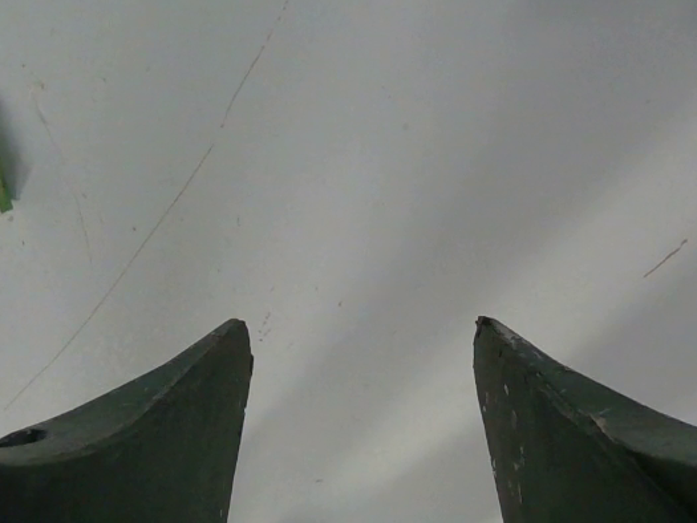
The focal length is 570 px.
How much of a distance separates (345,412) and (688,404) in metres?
0.183

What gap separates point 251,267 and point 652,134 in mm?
189

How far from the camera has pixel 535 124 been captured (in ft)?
0.797

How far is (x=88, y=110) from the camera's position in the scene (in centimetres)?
24.4

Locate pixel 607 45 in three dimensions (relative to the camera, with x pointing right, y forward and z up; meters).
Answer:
(0.106, 0.230, 0.088)

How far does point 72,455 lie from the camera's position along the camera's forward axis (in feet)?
0.203

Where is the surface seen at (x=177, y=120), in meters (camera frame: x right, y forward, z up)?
(-0.073, 0.245, 0.060)

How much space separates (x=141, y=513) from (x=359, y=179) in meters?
0.195

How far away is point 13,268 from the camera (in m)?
0.275

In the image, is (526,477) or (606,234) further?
(606,234)

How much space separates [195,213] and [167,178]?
0.019 metres

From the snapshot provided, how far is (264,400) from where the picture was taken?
0.303 m

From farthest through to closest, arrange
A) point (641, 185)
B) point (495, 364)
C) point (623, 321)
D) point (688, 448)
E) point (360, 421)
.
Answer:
point (360, 421)
point (623, 321)
point (641, 185)
point (495, 364)
point (688, 448)

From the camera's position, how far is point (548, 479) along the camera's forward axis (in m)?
0.087

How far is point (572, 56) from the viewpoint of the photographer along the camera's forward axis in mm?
232

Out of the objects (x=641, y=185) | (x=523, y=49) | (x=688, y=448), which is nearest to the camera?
(x=688, y=448)

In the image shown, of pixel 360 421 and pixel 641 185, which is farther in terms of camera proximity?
pixel 360 421

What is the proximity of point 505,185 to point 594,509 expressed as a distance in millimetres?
199

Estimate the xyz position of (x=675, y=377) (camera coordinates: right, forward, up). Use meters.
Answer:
(0.171, 0.292, -0.061)

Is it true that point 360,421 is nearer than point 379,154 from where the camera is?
No

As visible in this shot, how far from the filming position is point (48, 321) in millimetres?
286

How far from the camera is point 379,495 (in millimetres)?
329
